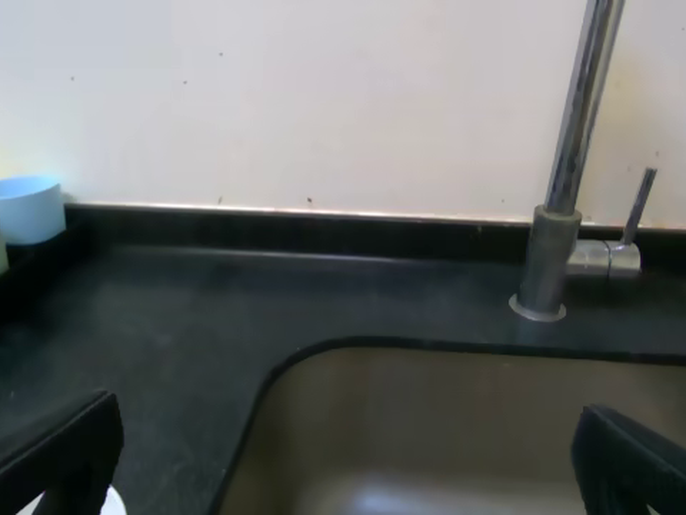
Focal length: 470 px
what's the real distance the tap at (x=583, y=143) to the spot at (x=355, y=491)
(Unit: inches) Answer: 13.6in
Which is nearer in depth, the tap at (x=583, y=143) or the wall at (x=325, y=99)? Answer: the tap
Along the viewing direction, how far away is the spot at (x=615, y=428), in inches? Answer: 3.3in
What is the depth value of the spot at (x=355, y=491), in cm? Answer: 41.0cm
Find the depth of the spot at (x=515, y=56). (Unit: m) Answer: 0.423m
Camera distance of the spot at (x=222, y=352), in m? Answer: 0.369m
